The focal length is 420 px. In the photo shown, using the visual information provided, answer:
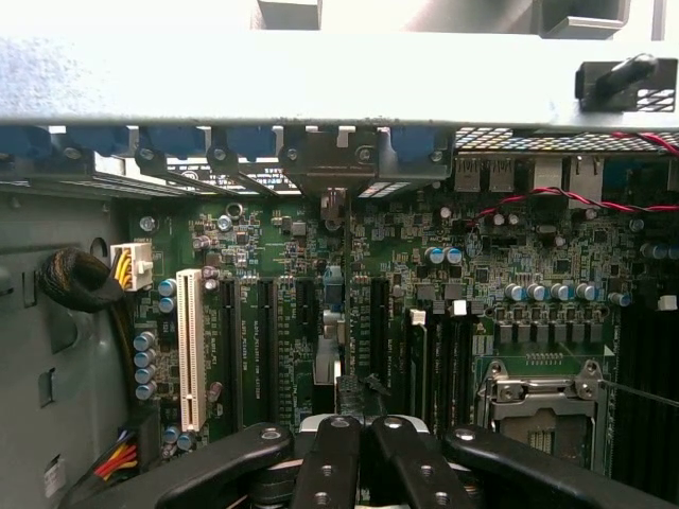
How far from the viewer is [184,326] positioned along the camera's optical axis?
220 mm

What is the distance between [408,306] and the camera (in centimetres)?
23.3

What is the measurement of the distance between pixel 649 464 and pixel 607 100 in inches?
10.24

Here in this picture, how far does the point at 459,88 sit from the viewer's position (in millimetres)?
77

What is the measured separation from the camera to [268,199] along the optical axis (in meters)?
0.227

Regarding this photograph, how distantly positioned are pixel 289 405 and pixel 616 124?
0.680 feet

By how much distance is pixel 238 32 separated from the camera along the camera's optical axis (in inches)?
2.93

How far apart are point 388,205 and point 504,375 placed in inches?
4.63

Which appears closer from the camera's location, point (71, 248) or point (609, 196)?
point (71, 248)

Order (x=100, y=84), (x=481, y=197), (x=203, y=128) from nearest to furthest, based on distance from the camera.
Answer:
1. (x=100, y=84)
2. (x=203, y=128)
3. (x=481, y=197)

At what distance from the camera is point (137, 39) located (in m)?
0.074

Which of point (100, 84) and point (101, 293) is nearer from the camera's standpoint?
point (100, 84)

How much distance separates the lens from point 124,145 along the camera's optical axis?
111 mm

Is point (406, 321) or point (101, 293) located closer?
point (101, 293)

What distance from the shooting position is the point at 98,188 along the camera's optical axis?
16.0 centimetres

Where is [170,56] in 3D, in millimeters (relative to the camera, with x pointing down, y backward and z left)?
(-37, -74, 30)

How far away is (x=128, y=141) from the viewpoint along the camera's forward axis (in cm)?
11.2

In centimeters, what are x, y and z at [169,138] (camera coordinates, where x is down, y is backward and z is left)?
(-3.0, -10.4, 4.3)

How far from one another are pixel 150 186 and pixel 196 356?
0.333ft

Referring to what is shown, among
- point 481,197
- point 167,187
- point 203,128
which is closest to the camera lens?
point 203,128

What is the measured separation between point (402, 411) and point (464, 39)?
204mm

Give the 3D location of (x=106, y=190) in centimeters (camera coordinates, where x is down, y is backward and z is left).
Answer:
(-2.9, -17.2, 9.6)

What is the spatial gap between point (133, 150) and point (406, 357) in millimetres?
174
